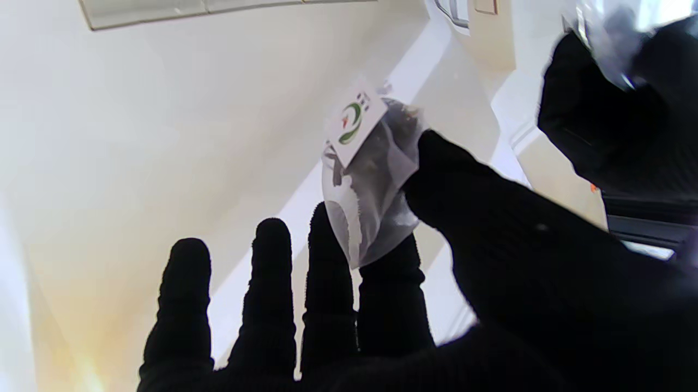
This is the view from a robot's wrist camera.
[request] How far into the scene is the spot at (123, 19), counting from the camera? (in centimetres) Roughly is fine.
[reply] 30
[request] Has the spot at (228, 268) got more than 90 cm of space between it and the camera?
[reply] No.
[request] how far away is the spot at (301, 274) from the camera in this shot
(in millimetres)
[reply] 389
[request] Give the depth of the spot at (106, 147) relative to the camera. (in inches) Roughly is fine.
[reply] 12
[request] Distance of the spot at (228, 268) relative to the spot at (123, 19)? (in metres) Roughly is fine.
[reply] 0.29
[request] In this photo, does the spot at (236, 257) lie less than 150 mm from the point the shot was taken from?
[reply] No.
